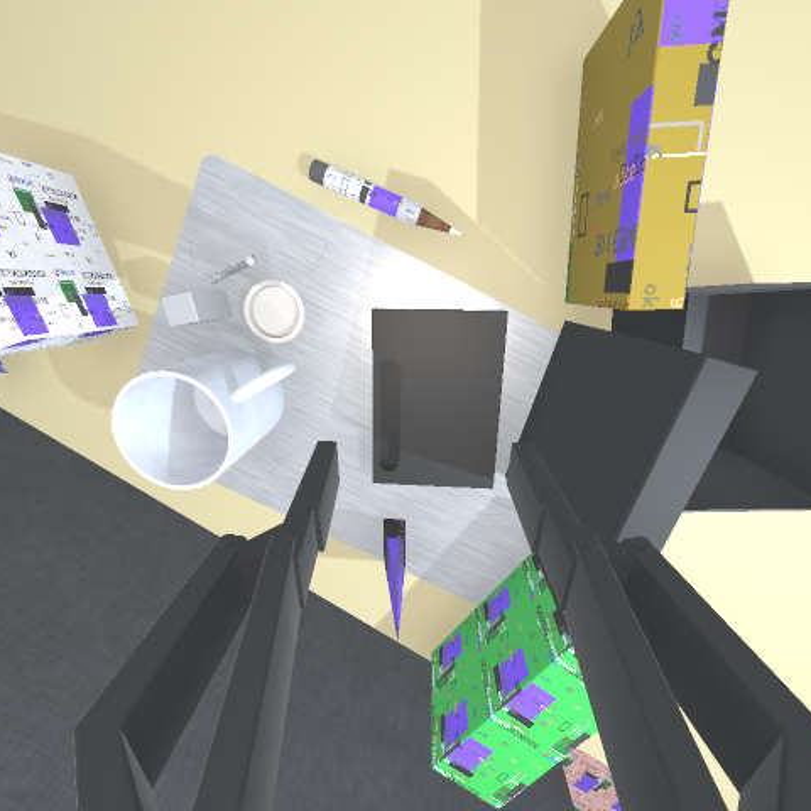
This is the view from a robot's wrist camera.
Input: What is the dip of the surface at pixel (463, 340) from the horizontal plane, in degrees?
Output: 0 deg
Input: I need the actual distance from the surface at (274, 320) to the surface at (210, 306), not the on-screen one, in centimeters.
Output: 5 cm
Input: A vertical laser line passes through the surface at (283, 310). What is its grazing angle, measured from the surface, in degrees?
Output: 90 deg
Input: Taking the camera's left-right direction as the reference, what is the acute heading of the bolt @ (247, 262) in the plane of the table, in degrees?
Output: 24 deg
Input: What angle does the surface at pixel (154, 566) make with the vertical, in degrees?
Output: 0 deg
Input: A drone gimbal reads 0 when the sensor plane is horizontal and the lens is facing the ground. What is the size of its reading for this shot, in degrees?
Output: 16 deg
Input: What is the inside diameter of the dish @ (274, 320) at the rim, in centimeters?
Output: 4 cm
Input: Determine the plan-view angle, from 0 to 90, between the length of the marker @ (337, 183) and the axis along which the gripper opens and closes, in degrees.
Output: 22 deg
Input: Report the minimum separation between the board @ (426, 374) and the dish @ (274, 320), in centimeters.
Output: 6 cm
